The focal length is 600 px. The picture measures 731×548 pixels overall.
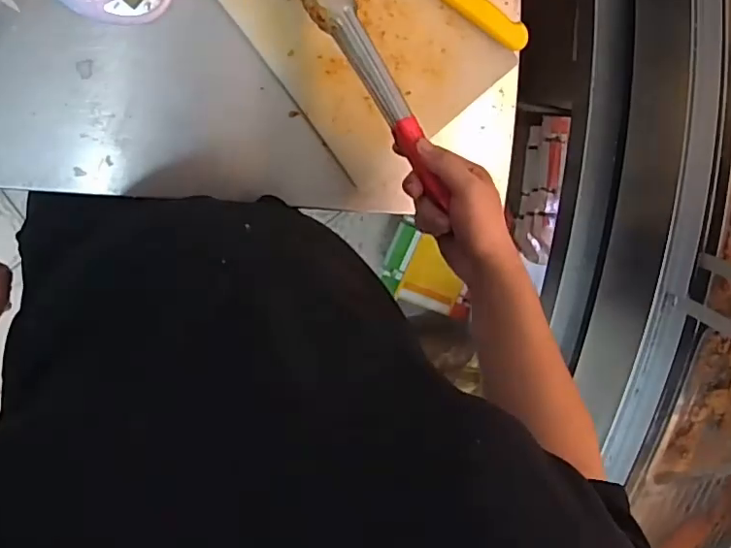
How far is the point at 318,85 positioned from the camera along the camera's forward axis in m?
0.616

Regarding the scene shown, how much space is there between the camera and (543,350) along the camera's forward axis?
0.521 meters

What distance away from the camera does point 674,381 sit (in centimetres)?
68.2

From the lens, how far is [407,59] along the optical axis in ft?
2.101

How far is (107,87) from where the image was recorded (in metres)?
0.561

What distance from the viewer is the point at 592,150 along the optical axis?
76.7cm

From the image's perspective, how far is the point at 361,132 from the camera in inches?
25.31

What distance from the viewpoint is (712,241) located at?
2.068 ft

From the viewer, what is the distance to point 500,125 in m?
0.702
